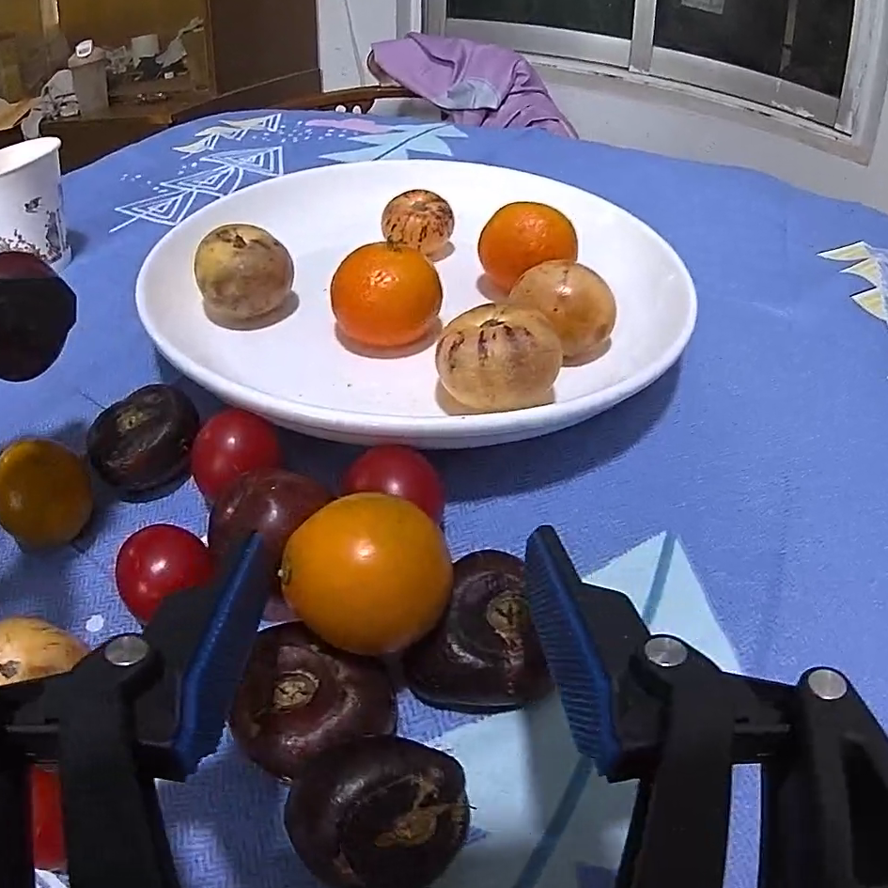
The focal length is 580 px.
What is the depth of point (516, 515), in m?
0.185
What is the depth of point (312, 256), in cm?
30.9
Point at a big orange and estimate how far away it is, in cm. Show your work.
Position in the image: (523, 233)
Edges: (481, 261), (568, 219)
Span in pixels = √((568 − 481)² + (261 − 219)²) = 97 px
True span ≈ 4.5 cm
Depth = focal length × true span / span in pixels = 580 × 4.5 / 97 = 26.9 cm
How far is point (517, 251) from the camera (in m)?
0.248
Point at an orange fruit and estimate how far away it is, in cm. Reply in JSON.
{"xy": [366, 572], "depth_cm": 11.1}
